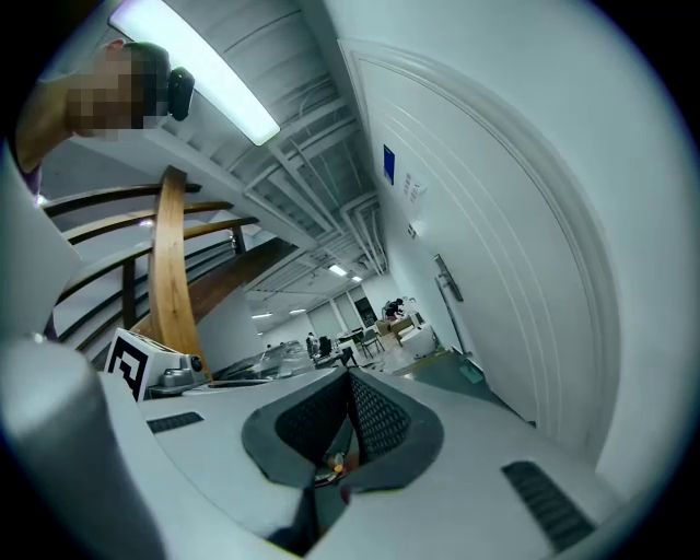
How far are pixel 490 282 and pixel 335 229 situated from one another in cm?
231.0

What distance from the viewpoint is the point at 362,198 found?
6.378 ft

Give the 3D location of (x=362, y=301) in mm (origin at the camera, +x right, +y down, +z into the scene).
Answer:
(346, 489, 4859)

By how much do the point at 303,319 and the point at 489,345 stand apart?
456.9 centimetres

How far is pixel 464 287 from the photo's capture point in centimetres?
86.0

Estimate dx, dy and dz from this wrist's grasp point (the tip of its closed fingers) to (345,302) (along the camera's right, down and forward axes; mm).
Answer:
(-164, 469, 4765)

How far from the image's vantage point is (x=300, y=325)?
183.99 inches

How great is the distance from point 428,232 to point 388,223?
1288 mm

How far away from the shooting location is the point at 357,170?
70.91 inches

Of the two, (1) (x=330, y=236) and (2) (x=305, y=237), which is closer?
(2) (x=305, y=237)

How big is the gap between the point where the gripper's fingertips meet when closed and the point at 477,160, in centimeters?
63.6

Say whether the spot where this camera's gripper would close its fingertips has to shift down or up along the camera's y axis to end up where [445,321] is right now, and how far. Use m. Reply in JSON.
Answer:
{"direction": "down", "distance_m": 0.371}

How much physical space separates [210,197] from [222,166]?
312 millimetres

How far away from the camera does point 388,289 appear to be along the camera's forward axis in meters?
4.807

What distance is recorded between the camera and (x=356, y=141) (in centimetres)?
134.3

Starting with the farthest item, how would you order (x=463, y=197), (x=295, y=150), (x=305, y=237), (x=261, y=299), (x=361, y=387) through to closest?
(x=261, y=299), (x=305, y=237), (x=295, y=150), (x=463, y=197), (x=361, y=387)

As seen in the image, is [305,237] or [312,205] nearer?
[312,205]

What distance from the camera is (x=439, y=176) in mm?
584

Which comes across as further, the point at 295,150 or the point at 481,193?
the point at 295,150

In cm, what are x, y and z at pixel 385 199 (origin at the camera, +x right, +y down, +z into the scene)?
(38.1, -93.8, 168.2)

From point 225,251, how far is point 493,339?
3.952 metres

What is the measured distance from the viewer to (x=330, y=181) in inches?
70.44

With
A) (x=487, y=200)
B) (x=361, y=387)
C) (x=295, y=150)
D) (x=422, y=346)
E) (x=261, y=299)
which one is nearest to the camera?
(x=361, y=387)

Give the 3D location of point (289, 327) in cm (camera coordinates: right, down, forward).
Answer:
(-182.0, 126.5, 465.0)

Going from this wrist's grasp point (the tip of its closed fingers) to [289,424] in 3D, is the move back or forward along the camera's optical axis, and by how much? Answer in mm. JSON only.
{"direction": "back", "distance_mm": 48}

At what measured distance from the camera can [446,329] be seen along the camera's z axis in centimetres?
188.8

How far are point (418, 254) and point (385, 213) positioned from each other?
787mm
